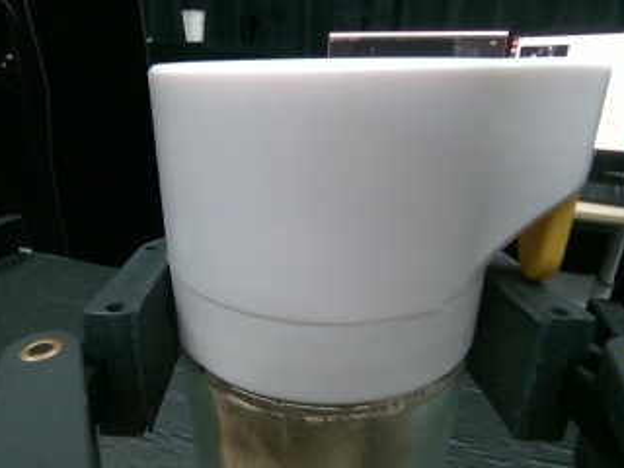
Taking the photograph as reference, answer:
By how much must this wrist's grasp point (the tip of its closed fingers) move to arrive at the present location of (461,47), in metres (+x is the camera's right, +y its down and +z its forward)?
(0.632, -0.802, 1.742)

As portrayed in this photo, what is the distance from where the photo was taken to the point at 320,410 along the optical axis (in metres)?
0.065

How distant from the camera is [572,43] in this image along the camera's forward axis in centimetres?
156.6

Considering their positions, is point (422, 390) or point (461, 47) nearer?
point (422, 390)

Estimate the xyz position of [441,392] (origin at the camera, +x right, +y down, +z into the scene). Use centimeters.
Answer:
(2.2, 2.7, 7.3)

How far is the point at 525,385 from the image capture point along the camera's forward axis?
0.072m

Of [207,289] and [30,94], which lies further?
[30,94]

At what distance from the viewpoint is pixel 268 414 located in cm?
6.7

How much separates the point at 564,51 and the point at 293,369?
1897mm

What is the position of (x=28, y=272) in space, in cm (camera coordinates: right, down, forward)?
(-22.9, 3.1, 32.3)

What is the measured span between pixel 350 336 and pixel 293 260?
0.014 metres

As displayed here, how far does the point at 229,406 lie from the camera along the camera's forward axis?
7.0cm

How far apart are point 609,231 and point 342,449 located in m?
2.027

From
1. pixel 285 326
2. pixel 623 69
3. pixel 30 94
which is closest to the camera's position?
pixel 285 326

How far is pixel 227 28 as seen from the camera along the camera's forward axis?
230.9cm

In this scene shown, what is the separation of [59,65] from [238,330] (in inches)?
51.67

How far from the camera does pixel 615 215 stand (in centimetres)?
129.3

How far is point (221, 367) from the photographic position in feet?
0.224

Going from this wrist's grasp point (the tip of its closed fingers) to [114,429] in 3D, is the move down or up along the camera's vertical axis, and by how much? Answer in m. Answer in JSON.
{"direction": "down", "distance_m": 0.027}

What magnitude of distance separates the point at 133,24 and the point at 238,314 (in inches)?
46.20

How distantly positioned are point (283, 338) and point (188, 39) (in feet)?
6.641

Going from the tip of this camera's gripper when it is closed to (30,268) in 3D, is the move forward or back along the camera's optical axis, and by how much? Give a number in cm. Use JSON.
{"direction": "forward", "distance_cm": 21.7}

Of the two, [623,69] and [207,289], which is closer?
[207,289]

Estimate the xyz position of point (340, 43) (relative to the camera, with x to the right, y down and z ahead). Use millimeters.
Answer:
(128, -880, 1971)

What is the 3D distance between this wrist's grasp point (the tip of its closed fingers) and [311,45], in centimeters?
238.8

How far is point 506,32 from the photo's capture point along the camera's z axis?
1.803m

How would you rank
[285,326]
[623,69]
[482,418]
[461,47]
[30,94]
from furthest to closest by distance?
1. [461,47]
2. [623,69]
3. [30,94]
4. [482,418]
5. [285,326]
